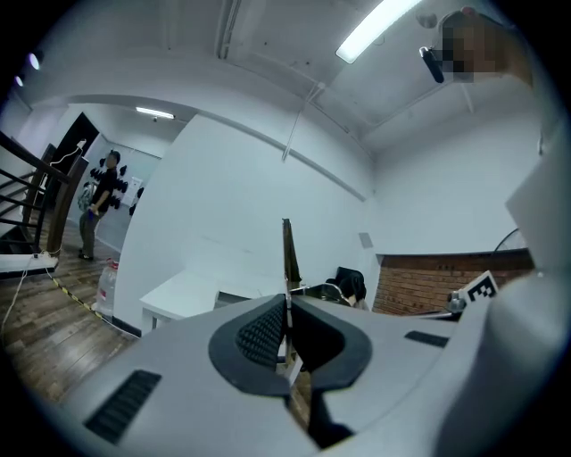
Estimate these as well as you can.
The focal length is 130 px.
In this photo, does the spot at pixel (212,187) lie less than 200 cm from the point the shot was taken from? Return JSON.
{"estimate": true}

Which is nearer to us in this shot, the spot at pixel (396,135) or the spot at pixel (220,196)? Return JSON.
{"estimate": "spot at pixel (220,196)"}

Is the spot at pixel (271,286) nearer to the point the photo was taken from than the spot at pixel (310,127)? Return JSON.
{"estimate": true}

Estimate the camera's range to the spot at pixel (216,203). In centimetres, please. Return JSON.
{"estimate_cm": 102.9}

